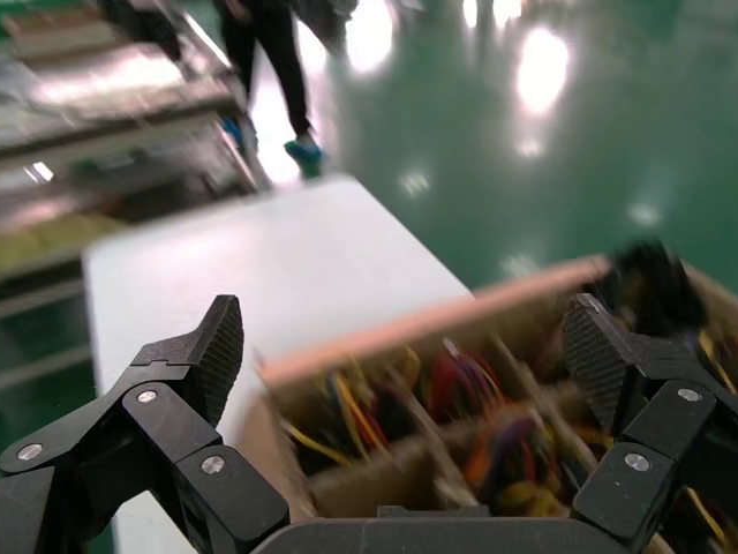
> What is the depth value of pixel (73, 448), in centimeters? Number only.
8.6
> Which is farther out, pixel (661, 414) or pixel (167, 365)?
pixel (167, 365)
> depth of pixel (683, 402)
(Unit: centimeters) Number only.
9.5
> Range to pixel (678, 403), in centimeters? Number only.
9.5
> How much distance separates the camera from pixel (341, 528), in centimeters? Number only.
6.4
> the depth at pixel (98, 411), in centimeters? Number only.
9.5
> If you measured straight from pixel (98, 411) to pixel (341, 528) with a ruler, what would you get, in centimeters? Number only.
5.8
> Between pixel (683, 402) and pixel (167, 365), what's the distance, in centimeters? Number only.
10.7
